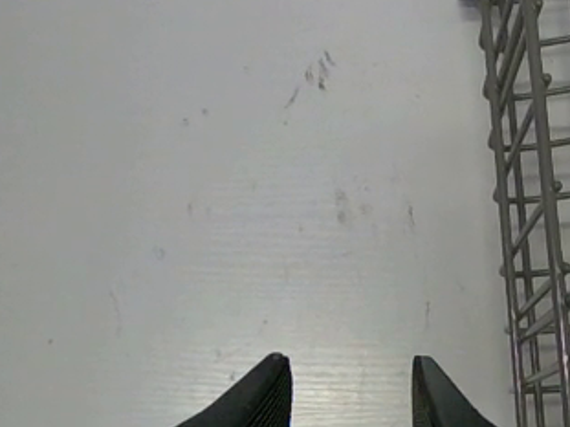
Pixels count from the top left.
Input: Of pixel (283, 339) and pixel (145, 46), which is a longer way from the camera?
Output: pixel (145, 46)
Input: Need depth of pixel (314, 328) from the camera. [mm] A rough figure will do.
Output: 390
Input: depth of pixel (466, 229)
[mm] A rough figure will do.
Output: 395
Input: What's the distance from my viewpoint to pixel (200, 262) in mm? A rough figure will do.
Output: 412
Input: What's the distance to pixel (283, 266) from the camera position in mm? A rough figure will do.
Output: 404
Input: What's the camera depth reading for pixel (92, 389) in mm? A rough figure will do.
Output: 396
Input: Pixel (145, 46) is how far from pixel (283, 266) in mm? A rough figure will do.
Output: 166
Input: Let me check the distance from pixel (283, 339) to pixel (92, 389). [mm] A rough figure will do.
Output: 107
